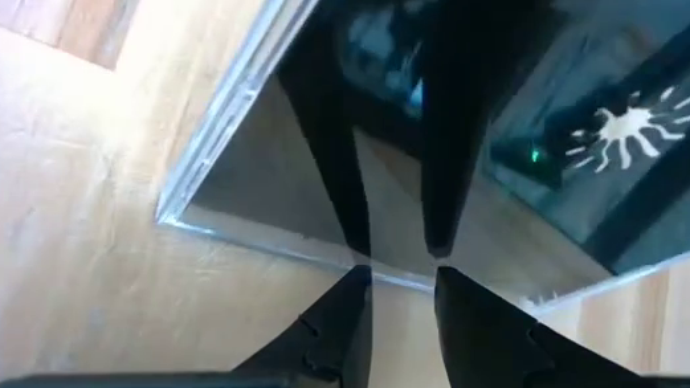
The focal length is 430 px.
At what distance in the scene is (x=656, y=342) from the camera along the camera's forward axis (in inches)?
7.96

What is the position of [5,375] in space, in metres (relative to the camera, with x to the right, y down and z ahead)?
(-0.061, 0.033, 0.079)

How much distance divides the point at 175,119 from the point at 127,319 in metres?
0.043

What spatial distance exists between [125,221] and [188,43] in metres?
0.041

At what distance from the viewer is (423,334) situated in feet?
0.418

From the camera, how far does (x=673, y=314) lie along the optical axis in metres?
0.212

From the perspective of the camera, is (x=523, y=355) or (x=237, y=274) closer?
(x=523, y=355)

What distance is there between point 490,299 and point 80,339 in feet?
0.266

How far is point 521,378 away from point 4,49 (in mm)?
104

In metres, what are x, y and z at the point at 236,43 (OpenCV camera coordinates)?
(-0.025, -0.035, 0.102)

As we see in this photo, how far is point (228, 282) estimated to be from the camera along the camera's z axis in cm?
9.9

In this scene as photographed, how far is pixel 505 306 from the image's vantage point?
8.0 centimetres

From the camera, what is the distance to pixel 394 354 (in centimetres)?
12.2

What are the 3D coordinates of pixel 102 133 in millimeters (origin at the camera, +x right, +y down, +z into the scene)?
(-48, -12, 88)

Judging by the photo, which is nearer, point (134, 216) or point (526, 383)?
point (526, 383)

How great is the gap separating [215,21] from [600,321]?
185 mm

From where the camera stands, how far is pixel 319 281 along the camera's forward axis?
110mm

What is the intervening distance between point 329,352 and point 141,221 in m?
0.052

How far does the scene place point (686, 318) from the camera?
220 millimetres

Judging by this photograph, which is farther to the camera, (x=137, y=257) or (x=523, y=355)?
(x=137, y=257)

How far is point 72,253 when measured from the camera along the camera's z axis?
85mm
